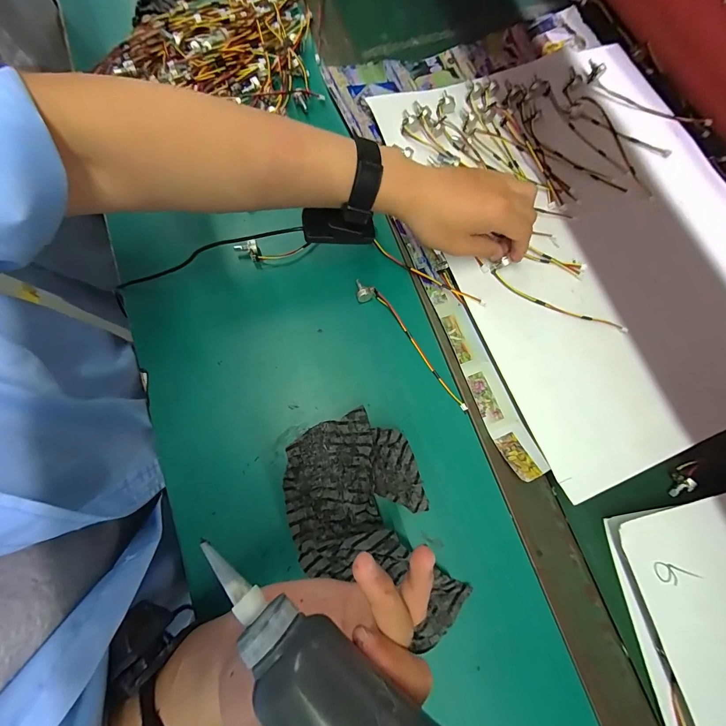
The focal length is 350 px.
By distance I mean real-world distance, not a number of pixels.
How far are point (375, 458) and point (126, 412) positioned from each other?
237mm

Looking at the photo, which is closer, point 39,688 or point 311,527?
point 39,688

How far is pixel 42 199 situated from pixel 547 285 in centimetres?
42.5

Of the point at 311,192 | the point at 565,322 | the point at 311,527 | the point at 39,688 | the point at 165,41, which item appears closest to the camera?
the point at 39,688

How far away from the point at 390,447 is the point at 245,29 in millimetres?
535

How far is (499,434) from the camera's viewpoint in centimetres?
34.7

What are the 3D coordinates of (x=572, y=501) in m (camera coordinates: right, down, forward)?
(0.193, 0.127, 0.319)

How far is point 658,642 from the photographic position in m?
0.323

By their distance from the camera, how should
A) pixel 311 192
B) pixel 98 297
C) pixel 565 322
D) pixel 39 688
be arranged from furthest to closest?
pixel 98 297 → pixel 565 322 → pixel 311 192 → pixel 39 688

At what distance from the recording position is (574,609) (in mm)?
321

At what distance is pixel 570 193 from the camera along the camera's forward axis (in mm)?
407

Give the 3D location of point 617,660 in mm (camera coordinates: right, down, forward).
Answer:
(230, 269, 313)

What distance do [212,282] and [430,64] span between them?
0.427 meters

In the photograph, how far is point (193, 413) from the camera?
0.352m

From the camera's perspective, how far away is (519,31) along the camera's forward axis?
489 mm

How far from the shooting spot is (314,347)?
1.220 ft

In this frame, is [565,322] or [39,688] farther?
[565,322]

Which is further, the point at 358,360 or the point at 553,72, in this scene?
the point at 553,72

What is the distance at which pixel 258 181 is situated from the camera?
10.23 inches

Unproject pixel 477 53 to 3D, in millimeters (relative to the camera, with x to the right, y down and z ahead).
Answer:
(160, -432, 483)

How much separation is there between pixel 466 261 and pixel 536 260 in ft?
0.265

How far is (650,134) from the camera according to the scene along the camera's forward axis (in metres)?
0.426

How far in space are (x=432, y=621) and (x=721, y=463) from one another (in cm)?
33.0
